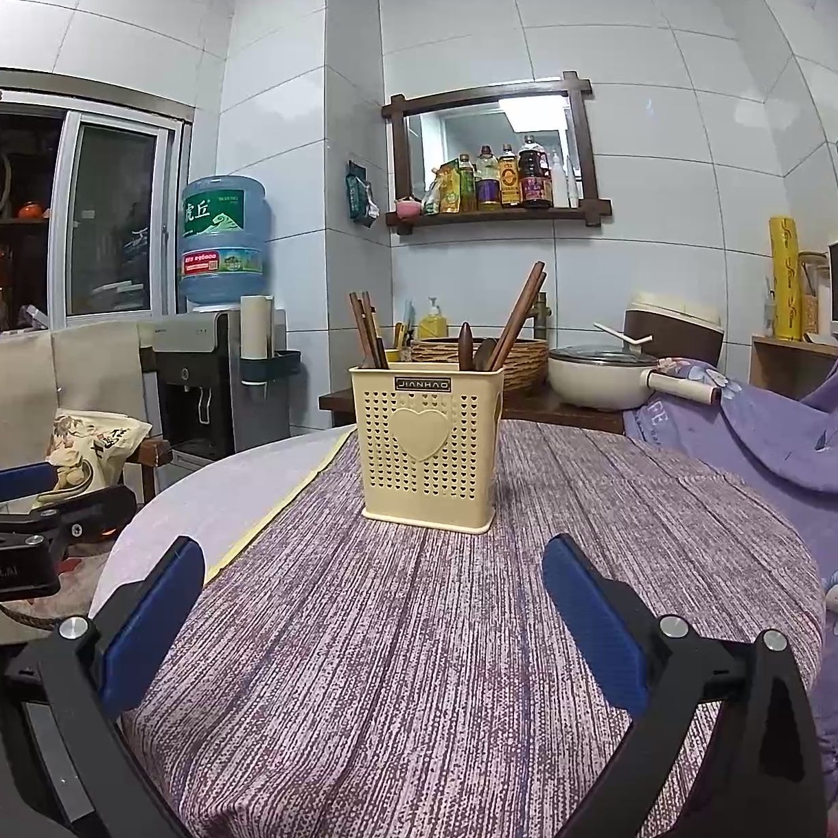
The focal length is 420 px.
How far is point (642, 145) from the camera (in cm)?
95.1
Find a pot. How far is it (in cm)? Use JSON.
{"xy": [613, 379], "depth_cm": 80.6}
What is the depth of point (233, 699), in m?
0.19
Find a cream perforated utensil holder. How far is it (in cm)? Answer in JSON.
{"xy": [427, 420], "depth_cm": 38.2}
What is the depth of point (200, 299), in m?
1.14
